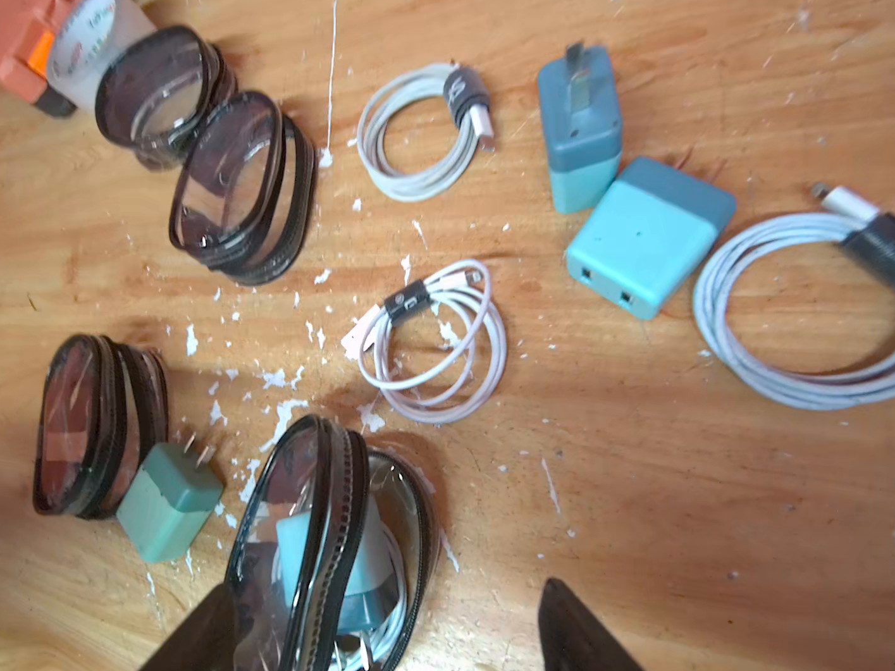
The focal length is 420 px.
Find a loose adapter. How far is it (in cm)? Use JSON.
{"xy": [167, 511], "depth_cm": 21.8}
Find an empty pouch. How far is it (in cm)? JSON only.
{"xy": [91, 426], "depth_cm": 23.1}
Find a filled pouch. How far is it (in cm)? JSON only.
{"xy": [329, 570], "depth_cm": 13.8}
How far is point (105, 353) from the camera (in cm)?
25.6
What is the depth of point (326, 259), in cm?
25.2
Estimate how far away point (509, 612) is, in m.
0.172
